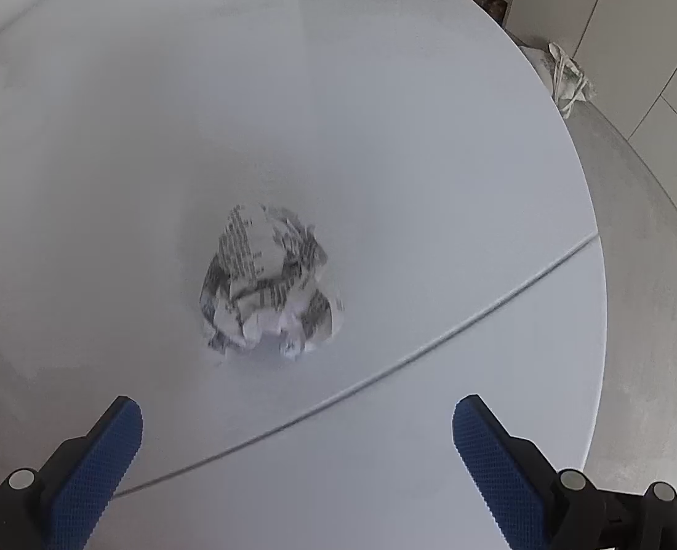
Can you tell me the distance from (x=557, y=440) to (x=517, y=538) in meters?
0.110

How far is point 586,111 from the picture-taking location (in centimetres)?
129.0

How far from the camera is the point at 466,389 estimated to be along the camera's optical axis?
0.159 metres

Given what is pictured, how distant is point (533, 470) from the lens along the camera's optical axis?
0.229 feet

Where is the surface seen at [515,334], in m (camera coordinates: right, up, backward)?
(0.087, -0.028, -0.169)

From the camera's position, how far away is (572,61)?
1.230 meters

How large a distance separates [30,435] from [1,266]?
122 mm

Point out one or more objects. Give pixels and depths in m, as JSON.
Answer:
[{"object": "crumpled newspaper ball", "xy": [270, 282], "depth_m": 0.134}]

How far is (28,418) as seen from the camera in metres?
0.147

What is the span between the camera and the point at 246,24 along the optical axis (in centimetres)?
26.9

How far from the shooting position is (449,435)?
0.497 ft

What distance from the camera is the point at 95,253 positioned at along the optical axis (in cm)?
18.5

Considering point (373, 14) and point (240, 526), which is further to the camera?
point (373, 14)

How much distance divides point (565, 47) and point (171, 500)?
189.8cm

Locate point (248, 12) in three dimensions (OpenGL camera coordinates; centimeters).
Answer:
(-7.4, 24.2, -27.9)

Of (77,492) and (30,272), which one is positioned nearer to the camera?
(77,492)

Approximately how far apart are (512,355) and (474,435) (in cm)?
8.5

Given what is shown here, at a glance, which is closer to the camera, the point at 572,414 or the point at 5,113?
the point at 572,414
